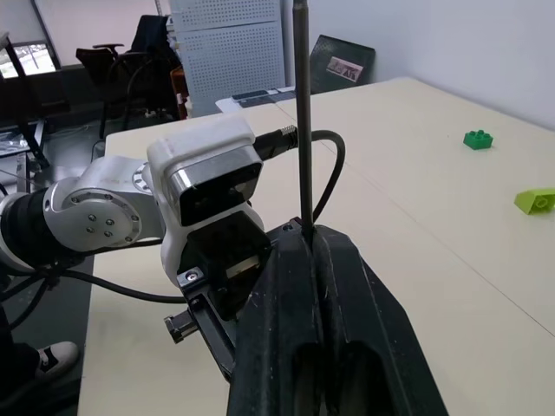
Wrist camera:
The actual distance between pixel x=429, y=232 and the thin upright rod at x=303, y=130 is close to 367 millimeters.
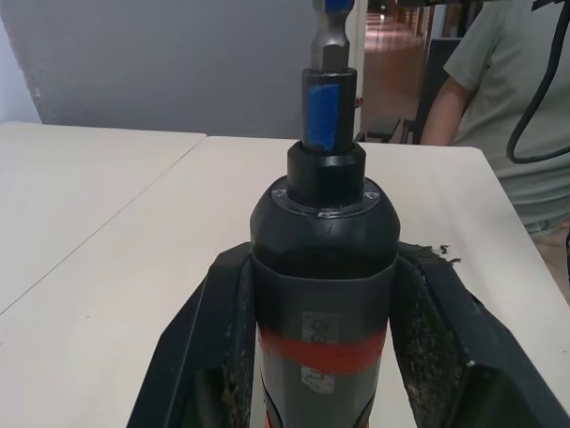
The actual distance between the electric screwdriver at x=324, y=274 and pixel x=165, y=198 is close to 353 millimeters.
